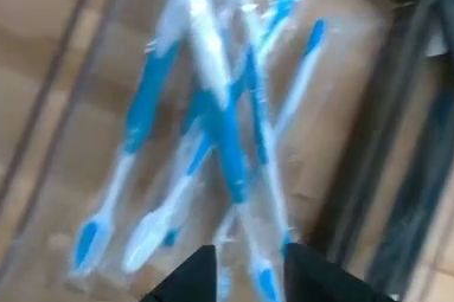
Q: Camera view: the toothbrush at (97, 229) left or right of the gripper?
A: Hmm, left.
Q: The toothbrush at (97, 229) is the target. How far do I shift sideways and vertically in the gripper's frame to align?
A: Move 69mm to the left and 25mm down.
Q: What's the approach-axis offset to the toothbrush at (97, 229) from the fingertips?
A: Estimated 69mm.
